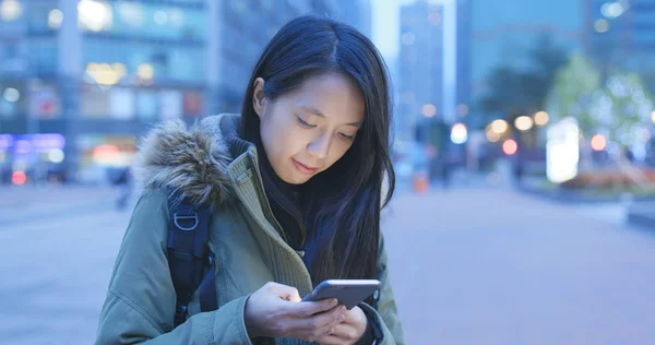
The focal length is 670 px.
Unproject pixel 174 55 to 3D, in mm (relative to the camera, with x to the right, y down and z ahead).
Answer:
(-10485, -8022, 45469)

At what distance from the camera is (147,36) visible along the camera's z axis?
45.0 metres

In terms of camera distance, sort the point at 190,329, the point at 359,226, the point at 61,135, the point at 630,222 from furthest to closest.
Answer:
the point at 61,135 > the point at 630,222 > the point at 359,226 > the point at 190,329

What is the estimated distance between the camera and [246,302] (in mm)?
1423

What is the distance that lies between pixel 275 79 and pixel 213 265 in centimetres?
51

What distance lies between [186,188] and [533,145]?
60376 mm

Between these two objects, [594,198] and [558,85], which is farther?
[558,85]

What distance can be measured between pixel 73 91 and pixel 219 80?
31.5 ft

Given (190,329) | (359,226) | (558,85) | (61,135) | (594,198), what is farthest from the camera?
(61,135)

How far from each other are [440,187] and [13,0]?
3062 centimetres

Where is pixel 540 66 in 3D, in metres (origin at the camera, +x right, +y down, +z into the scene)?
(17.65, -8.80, 55.00)

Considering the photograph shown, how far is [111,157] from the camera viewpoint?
145 feet

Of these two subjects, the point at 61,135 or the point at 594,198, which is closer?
the point at 594,198

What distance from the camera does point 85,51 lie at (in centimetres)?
4291

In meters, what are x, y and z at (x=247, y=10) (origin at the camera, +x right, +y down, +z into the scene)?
(-6.10, -12.32, 50.56)

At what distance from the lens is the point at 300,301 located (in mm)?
1351

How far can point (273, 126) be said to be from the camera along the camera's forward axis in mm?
1727

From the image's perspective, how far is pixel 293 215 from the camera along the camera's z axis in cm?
175

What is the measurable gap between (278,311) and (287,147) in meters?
0.49

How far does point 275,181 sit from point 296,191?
142 millimetres

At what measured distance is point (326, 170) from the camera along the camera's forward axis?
199 centimetres

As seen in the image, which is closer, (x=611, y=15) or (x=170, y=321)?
(x=170, y=321)

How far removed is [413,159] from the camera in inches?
1332
